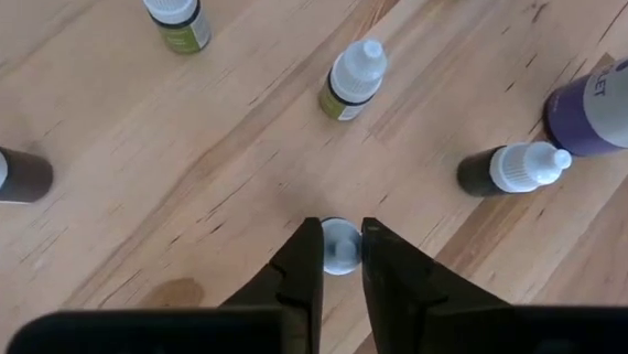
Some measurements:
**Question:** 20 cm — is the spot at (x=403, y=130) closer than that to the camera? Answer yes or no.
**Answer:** yes

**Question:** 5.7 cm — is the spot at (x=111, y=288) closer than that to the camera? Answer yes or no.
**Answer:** no

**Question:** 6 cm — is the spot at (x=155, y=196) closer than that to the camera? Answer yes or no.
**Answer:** no

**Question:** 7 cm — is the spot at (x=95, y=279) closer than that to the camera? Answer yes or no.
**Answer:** no

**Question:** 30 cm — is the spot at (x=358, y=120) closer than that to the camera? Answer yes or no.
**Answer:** yes

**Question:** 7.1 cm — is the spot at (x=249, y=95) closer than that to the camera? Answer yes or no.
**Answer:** no

